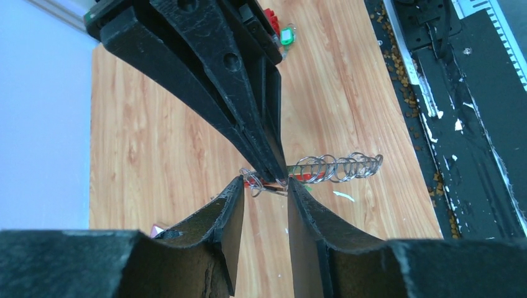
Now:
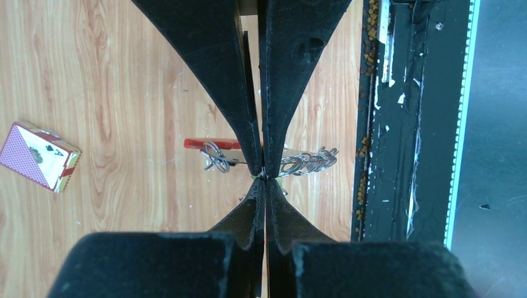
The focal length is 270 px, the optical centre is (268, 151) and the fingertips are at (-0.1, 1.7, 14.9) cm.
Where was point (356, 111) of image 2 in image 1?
[412, 150]
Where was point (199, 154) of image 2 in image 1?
[278, 224]
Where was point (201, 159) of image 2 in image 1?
[280, 229]
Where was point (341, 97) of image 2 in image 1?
[392, 141]
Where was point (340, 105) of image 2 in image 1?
[394, 149]
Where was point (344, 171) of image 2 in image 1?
[422, 211]
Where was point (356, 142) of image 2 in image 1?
[424, 180]
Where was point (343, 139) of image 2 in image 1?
[409, 180]
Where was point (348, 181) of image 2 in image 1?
[431, 223]
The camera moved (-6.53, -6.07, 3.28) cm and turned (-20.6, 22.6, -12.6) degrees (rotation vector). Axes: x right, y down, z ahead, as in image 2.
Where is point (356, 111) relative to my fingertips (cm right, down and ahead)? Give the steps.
In image 1: (412, 150)
Lens distortion: small
Corrected for the turn = (412, 150) rotated by (20.6, -22.6, 12.6) degrees = (305, 73)
Parallax in x = 305 - 356 = -51 px
Pixels from centre = 305 - 268 = 37 px
Depth = (focal length × move right - pixels from centre × move ahead) / parallax = (270 × (-6.53) - 37 × 3.28) / (-51) = (-1763.1 - 121.36) / (-51) = -1884.46 / (-51) = 37.0 cm
Right of the camera = (x - centre x) × depth / focal length = (356 - 268) × 37.0 / 270 = 12.1 cm
Down from the camera = (y - centre y) × depth / focal length = (111 - 151) × 37.0 / 270 = -5.5 cm
From the fingertips = (right, down, depth) - fingertips = (12.1, -5.5, 37.0) - (-0.1, 1.7, 14.9) = (12.2, -7.2, 22.1) cm
If I closed now, would that point be between the fingertips? no
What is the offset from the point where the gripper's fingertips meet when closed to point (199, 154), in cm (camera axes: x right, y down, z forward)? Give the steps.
In image 1: (278, 224)
Lens distortion: small
Corrected for the turn = (278, 224) rotated by (20.6, -22.6, 12.6) degrees = (162, 114)
Parallax in y = 114 - 154 = -40 px
Pixels from centre = 114 - 151 = -37 px
Depth = (focal length × move down - pixels from centre × move ahead) / parallax = (270 × (-6.07) - (-37) × 3.28) / (-40) = (-1638.9 - (-121.36)) / (-40) = -1517.54 / (-40) = 37.9 cm
Right of the camera = (x - centre x) × depth / focal length = (199 - 268) × 37.9 / 270 = -9.7 cm
Down from the camera = (y - centre y) × depth / focal length = (154 - 151) × 37.9 / 270 = 0.4 cm
From the fingertips = (right, down, depth) - fingertips = (-9.7, 0.4, 37.9) - (-0.1, 1.7, 14.9) = (-9.6, -1.3, 23.0) cm
If I closed now, would that point be between the fingertips? no
